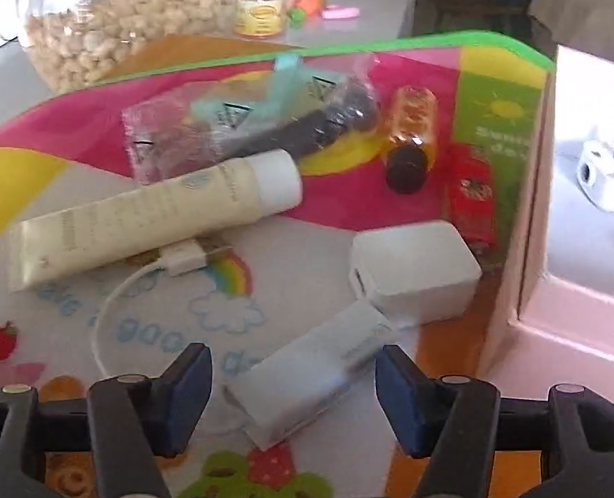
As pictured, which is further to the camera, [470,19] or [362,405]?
[470,19]

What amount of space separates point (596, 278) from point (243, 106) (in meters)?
0.189

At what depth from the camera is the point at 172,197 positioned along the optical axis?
209 millimetres

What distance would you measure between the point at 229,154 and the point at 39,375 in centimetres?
13.4

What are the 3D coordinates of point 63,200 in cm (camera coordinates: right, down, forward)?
(-11.9, -2.3, 23.5)

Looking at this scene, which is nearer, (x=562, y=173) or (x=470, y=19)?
(x=562, y=173)

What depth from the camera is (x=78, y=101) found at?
31.4 centimetres

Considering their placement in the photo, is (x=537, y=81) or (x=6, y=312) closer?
(x=6, y=312)

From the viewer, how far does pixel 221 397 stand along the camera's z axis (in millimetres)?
168

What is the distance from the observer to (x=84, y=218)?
0.204 meters

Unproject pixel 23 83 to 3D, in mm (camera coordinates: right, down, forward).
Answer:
(-394, -229, 620)

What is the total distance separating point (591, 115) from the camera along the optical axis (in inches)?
9.73

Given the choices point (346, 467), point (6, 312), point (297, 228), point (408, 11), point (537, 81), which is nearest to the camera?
point (346, 467)

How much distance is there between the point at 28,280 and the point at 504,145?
0.265 meters

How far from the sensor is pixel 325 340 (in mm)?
166

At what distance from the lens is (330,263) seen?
0.712 ft

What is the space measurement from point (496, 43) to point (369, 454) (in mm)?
345

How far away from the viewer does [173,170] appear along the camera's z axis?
0.238 metres

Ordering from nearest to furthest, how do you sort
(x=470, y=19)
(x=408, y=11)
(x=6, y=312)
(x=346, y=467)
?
(x=346, y=467)
(x=6, y=312)
(x=408, y=11)
(x=470, y=19)

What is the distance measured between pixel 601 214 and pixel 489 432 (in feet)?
0.701

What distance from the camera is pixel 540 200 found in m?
0.154

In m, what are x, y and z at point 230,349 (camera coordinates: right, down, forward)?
(-0.027, 0.036, 0.183)

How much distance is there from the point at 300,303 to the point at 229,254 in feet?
0.128
